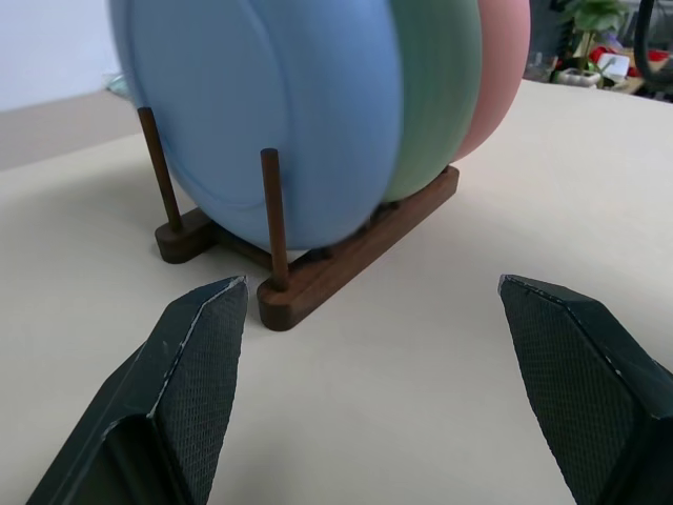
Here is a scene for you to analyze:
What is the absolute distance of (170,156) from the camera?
0.250 m

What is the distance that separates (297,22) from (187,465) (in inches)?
5.58

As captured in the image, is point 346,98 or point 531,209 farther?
point 531,209

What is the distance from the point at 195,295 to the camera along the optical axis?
0.081 m

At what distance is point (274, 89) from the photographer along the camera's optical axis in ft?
0.542

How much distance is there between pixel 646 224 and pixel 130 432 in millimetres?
371

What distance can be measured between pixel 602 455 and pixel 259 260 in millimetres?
220

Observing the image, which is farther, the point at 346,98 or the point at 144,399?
the point at 346,98

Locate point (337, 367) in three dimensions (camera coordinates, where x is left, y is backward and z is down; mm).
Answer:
(0, -204, 55)

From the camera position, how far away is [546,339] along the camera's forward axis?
0.081 metres

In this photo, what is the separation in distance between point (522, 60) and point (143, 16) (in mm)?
215

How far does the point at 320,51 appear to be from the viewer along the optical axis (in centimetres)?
14.9

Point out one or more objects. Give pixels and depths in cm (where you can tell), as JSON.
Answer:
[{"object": "wooden dish rack", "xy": [347, 258], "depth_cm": 25.7}, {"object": "pink plate", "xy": [501, 74]}, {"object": "blue plate", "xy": [274, 116], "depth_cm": 17.2}, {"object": "green plate", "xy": [441, 95]}]

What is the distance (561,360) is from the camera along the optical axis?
0.076 meters

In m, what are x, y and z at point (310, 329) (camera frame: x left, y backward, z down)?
(0.014, -0.225, 0.041)

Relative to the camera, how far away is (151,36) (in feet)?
0.677

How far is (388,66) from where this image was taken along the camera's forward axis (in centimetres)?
16.1

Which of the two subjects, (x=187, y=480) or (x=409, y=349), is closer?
(x=187, y=480)
